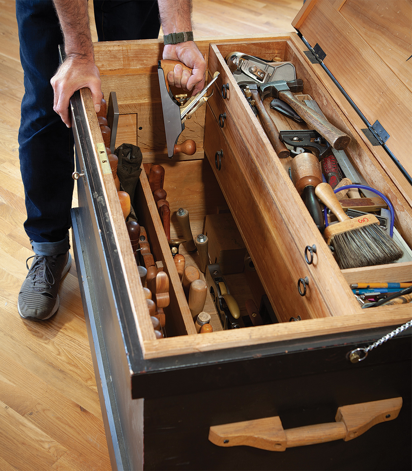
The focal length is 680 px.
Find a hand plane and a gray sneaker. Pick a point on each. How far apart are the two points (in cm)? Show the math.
Hand plane: pixel (178, 109), depth ≈ 166.6 cm
Gray sneaker: pixel (42, 286), depth ≈ 189.2 cm
Gap in the image plane ≈ 59.6 cm
Depth gap = 189.2 − 166.6 = 22.6 cm
Total distance = √(gap in the image plane² + depth gap²) = √(59.6² + 22.6²) = 63.7 cm
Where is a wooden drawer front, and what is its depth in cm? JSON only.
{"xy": [262, 231], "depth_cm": 153.6}
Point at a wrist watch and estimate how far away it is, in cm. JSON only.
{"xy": [178, 37], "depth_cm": 170.0}
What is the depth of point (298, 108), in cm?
166.3
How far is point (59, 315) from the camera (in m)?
1.930
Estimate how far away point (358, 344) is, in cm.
116.9
